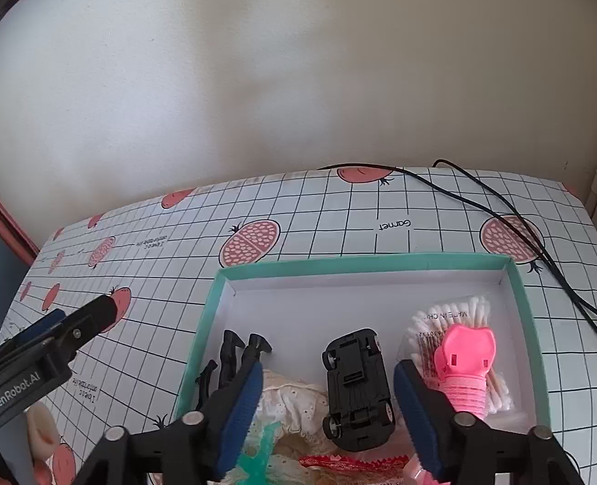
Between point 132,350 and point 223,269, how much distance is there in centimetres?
13.9

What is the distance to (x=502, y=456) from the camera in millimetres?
45

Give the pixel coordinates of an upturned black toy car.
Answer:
(357, 388)

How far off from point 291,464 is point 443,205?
0.25 meters

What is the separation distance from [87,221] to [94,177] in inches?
4.23

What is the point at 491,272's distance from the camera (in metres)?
0.17

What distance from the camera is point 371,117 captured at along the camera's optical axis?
335 millimetres

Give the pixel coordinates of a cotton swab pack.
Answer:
[453,319]

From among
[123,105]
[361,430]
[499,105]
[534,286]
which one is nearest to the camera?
[361,430]

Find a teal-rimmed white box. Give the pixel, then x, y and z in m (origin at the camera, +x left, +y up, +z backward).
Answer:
(211, 306), at (0.068, -0.047, -0.206)

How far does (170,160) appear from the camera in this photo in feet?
1.54

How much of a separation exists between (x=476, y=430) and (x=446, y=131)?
14.02 inches

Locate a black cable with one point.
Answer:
(556, 273)

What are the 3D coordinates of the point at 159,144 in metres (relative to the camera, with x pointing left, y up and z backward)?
(0.252, 0.186, -0.447)

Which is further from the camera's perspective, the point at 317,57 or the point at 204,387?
the point at 317,57

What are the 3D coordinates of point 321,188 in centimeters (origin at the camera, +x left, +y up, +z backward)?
(-2.5, 6.1, -31.3)

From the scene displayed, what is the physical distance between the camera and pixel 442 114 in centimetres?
29.8

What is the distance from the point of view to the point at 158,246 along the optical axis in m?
0.34

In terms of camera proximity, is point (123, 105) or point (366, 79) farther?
point (123, 105)

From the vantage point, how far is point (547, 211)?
0.670 ft

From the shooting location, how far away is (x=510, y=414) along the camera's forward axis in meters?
0.11

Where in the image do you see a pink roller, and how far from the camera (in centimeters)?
[463, 379], 9.5 centimeters
